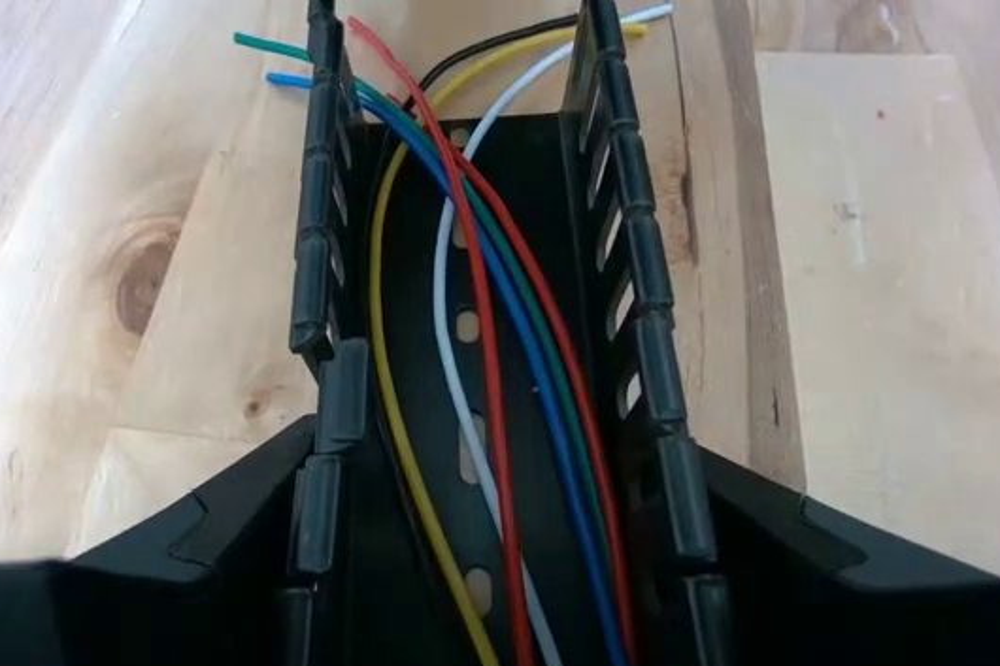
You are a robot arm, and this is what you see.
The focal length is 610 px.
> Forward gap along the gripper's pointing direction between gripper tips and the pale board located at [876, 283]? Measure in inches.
0.8 inches ahead.
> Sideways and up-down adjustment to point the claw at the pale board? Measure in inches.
You'd go 3.1 inches right and 1.0 inches up.
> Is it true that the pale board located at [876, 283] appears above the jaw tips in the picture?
Yes.
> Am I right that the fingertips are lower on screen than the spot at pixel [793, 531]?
No.
